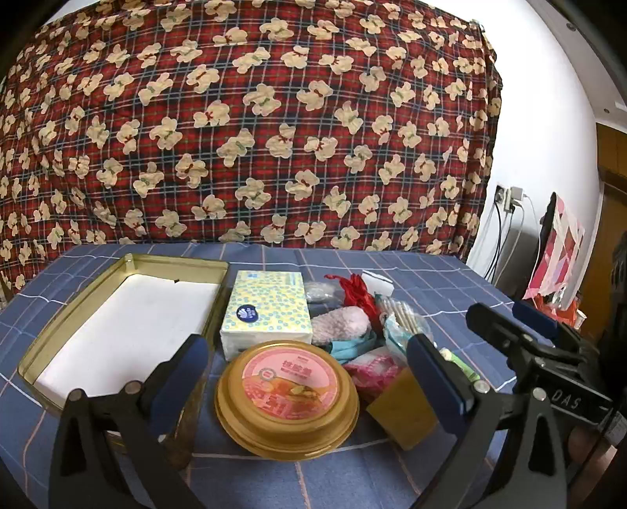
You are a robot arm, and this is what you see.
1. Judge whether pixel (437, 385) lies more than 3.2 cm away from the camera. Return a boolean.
true
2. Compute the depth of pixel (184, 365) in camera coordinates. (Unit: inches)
Depth: 3.3 in.
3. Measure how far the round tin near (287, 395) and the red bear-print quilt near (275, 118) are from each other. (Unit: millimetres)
About 477 mm apart.
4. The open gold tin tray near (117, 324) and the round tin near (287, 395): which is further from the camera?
That's the open gold tin tray.
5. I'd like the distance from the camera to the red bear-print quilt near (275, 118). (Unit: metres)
Around 0.416 m.
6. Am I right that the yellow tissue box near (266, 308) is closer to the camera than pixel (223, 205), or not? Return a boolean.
true
